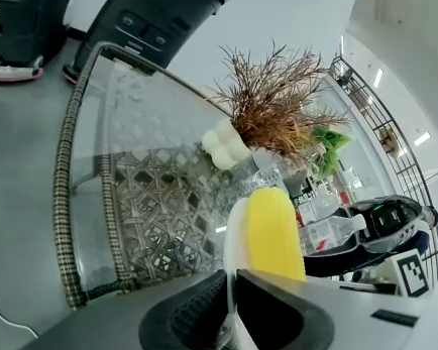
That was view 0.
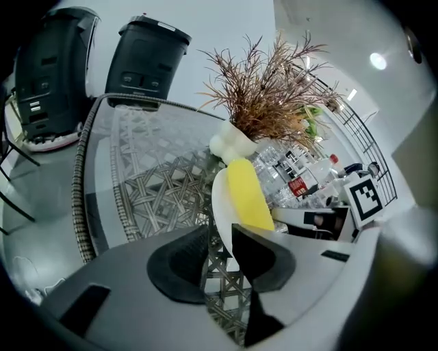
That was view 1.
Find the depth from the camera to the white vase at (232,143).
19.6cm.

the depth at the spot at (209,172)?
20.5cm.

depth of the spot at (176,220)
11.8cm.

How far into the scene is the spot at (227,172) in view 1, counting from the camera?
16.4cm.

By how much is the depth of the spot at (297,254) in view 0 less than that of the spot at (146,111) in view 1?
8.5cm.

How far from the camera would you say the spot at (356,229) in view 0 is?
23.9cm.

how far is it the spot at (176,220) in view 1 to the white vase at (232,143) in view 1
16.3cm.

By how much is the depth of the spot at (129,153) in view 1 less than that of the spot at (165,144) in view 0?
13.1cm.

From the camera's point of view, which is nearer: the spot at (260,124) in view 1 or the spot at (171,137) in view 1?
The spot at (260,124) in view 1.

